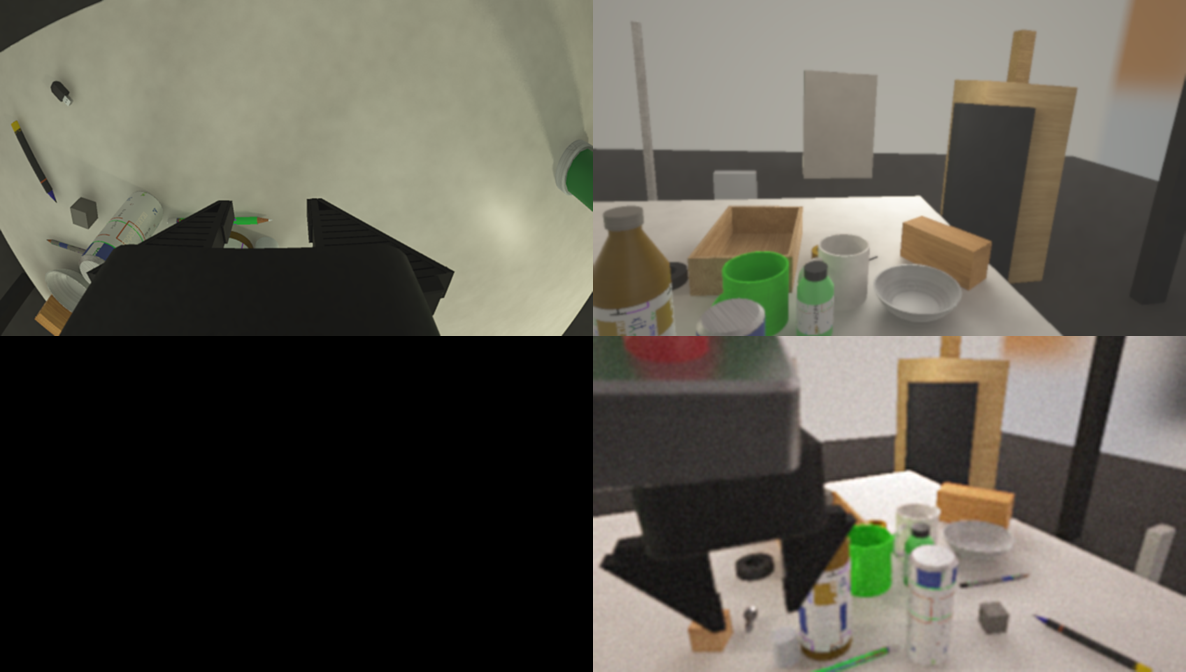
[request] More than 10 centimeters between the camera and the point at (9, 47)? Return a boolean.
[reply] true
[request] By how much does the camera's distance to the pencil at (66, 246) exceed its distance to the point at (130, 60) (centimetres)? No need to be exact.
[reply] around 11 centimeters
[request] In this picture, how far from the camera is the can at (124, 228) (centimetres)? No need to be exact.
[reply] around 28 centimeters
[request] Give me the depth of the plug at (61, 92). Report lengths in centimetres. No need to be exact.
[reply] around 28 centimeters
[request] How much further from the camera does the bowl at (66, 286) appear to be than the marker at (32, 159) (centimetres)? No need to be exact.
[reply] around 12 centimeters
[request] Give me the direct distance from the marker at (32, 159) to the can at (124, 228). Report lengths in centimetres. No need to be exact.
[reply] around 22 centimeters
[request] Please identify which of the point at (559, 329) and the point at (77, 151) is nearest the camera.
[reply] the point at (77, 151)
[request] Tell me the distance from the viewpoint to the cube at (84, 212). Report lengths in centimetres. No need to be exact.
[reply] around 34 centimeters
